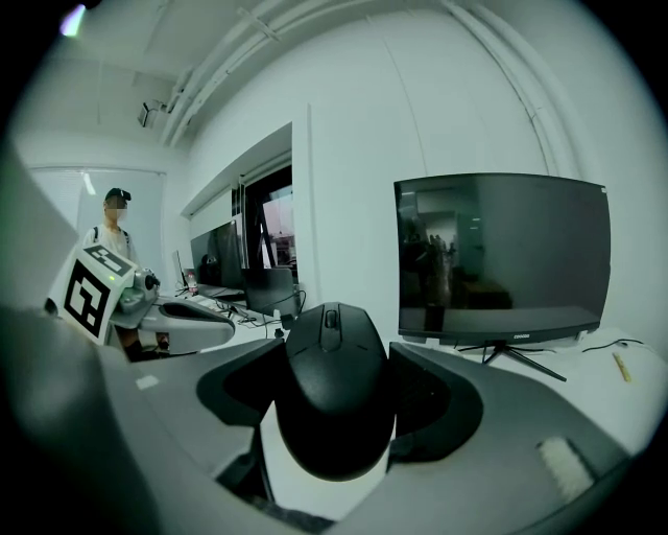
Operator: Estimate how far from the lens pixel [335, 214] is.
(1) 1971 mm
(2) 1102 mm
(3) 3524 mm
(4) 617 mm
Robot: (4) 617 mm
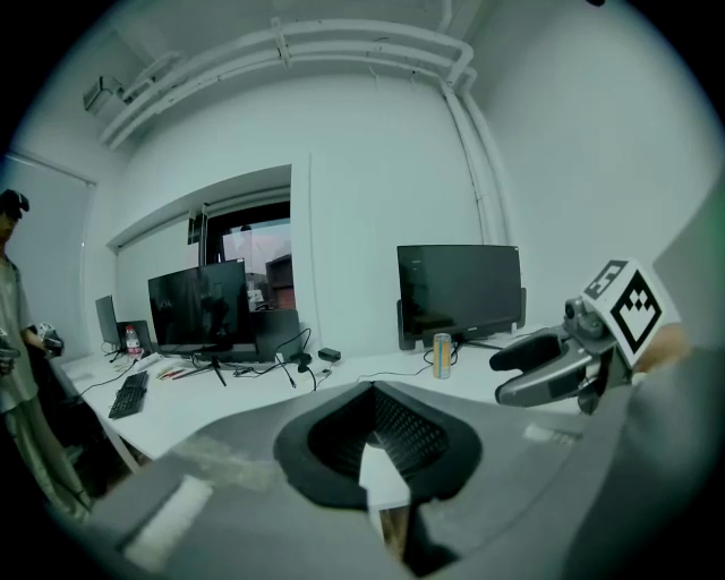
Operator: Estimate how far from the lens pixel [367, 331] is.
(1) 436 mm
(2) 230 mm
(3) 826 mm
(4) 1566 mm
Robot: (3) 826 mm
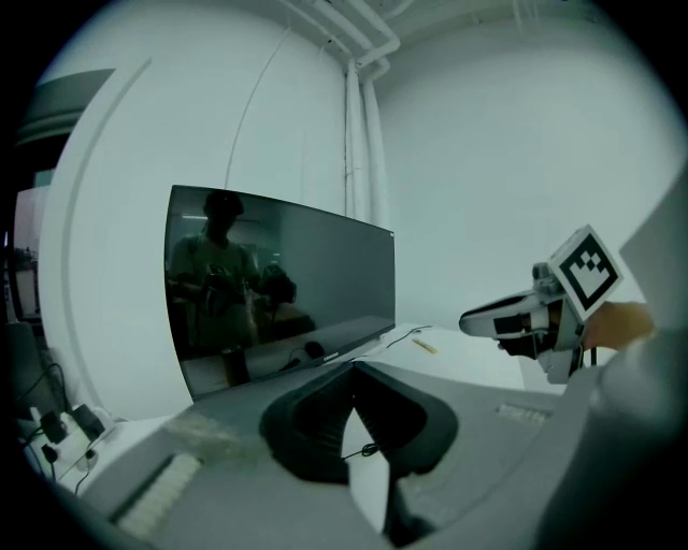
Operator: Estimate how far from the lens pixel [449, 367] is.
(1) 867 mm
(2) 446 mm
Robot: (2) 446 mm
